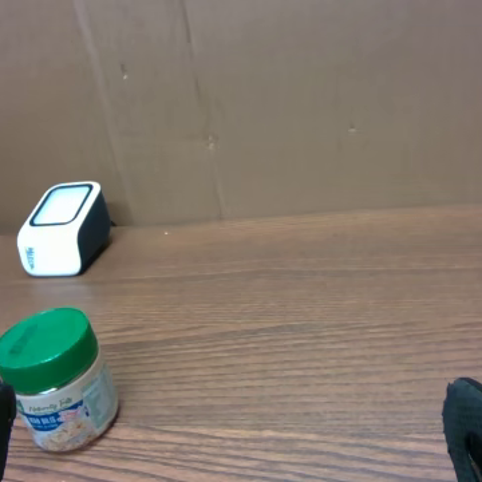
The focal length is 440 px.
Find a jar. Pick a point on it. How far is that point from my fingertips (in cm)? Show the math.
Where the fingertips would meet: pixel (236, 398), depth: about 9.5 cm
Jar: pixel (48, 360), depth: about 27.8 cm
Ahead = object depth - fingertip depth = 27.8 - 9.5 = 18.3 cm
Right of the fingertips: about -12.1 cm
Down from the fingertips: about 4.3 cm
Total distance = sqrt(ahead^2 + right^2 + down^2) = sqrt(18.3^2 + (-12.1)^2 + 4.3^2) = 22.4 cm
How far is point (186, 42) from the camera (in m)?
0.557
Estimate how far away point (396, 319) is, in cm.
39.1
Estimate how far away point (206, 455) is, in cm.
29.4
